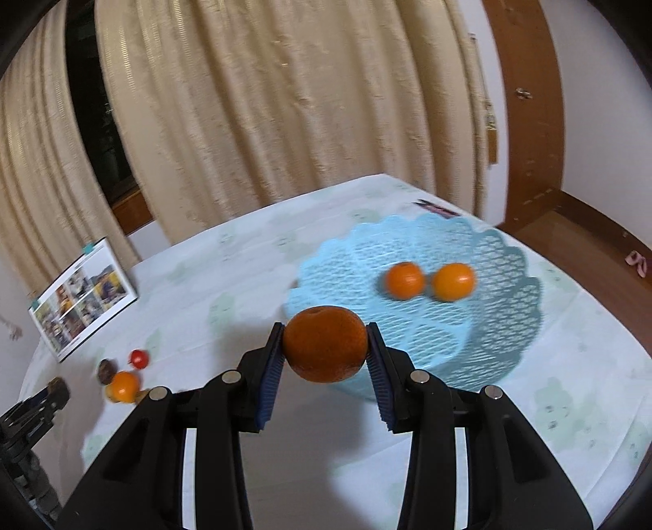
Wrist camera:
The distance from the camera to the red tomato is 9 in.
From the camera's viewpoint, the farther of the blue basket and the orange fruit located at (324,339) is the blue basket.
